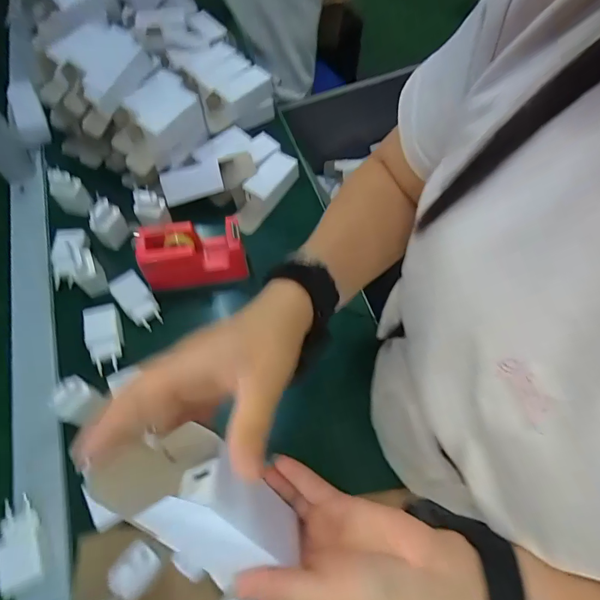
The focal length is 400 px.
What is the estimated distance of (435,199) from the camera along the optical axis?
0.223 metres

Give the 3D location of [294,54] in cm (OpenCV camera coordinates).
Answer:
(-1.9, -79.5, 129.4)

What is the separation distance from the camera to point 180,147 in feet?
1.932

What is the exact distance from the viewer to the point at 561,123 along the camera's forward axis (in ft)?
0.543

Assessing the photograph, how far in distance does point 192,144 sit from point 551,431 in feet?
1.907

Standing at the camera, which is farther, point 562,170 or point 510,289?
point 510,289

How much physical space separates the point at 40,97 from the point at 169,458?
2.251 ft

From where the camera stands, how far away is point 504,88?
0.187m

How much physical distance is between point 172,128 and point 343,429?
18.33 inches

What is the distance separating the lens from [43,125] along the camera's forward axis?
2.150 feet

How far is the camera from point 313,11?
1.206 meters

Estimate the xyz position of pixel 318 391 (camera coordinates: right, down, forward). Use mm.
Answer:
(22, 109, 478)

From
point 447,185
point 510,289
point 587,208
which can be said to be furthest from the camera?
point 447,185

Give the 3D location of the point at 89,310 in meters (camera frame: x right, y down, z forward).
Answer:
(-0.263, 0.013, 0.500)

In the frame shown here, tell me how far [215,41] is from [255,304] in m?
0.679

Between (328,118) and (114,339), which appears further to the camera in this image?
(328,118)

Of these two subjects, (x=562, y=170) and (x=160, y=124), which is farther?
(x=160, y=124)

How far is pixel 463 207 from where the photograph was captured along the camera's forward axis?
20.6 cm

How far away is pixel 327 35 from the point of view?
1.264 meters

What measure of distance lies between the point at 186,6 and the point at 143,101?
0.378 metres

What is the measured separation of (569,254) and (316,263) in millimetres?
149

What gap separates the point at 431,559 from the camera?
0.763 ft

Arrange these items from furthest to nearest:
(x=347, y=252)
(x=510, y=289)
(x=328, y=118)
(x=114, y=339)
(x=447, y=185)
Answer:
1. (x=328, y=118)
2. (x=114, y=339)
3. (x=347, y=252)
4. (x=447, y=185)
5. (x=510, y=289)
